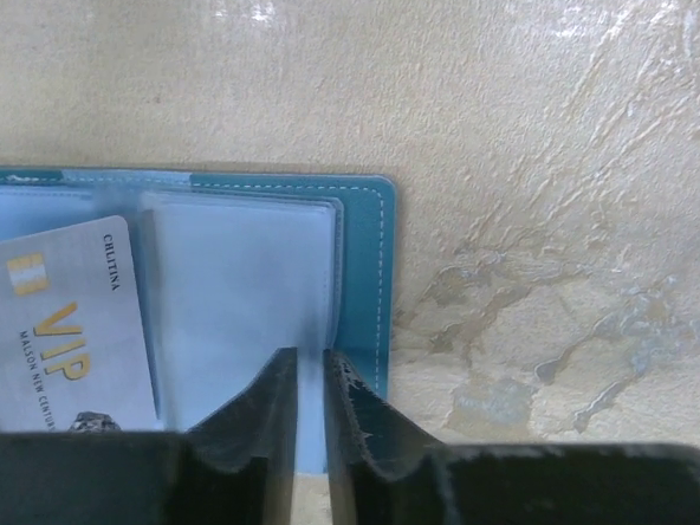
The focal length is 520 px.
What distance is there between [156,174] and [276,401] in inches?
3.33

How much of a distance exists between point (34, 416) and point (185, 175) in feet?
0.270

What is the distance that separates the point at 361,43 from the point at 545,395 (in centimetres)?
11.7

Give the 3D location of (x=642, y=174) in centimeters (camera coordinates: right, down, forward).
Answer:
(7.3, -2.2, 13.3)

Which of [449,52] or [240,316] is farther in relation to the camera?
[240,316]

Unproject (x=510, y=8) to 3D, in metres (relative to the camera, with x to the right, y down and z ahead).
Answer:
(0.037, -0.059, 0.124)

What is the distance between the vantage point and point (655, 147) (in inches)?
5.15

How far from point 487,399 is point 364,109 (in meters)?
0.097

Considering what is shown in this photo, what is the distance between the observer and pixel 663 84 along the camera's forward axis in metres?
0.125

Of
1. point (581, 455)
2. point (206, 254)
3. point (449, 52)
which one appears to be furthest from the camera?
point (206, 254)

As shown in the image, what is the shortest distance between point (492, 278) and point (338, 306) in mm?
45

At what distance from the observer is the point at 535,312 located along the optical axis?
152mm

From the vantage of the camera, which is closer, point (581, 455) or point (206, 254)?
point (581, 455)

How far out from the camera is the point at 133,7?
135mm

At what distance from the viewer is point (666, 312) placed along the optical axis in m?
0.146

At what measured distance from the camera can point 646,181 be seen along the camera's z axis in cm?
13.4

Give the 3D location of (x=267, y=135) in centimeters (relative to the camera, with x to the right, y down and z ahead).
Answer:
(-2.3, -3.5, 14.2)

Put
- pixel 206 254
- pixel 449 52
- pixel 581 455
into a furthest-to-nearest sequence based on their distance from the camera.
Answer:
1. pixel 206 254
2. pixel 449 52
3. pixel 581 455

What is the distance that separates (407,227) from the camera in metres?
0.147

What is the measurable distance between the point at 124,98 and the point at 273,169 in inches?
1.87

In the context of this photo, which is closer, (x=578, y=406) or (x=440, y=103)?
(x=440, y=103)

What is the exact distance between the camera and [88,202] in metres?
0.150

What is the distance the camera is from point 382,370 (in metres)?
0.163
